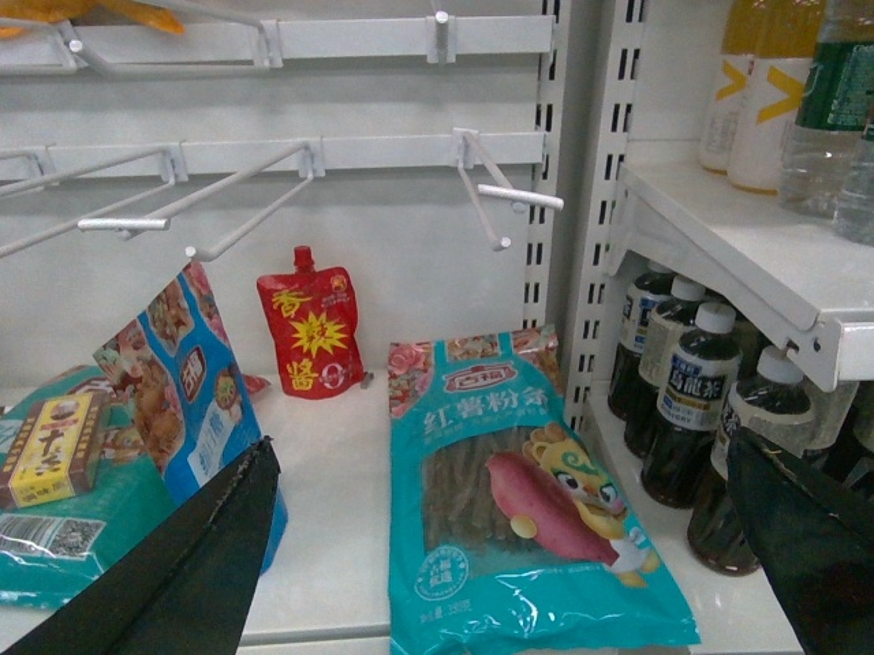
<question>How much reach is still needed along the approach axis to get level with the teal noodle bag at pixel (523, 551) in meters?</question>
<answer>About 0.184m, forward only.</answer>
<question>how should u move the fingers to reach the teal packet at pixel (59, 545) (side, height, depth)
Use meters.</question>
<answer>Looks like 0.282m left, 0.252m down and 0.184m forward.</answer>
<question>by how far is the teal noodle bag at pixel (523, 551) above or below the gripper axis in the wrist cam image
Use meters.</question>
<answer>The teal noodle bag at pixel (523, 551) is 0.260m down.</answer>
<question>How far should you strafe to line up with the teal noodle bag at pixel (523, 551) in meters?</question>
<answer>My estimate is 0.046m right.</answer>
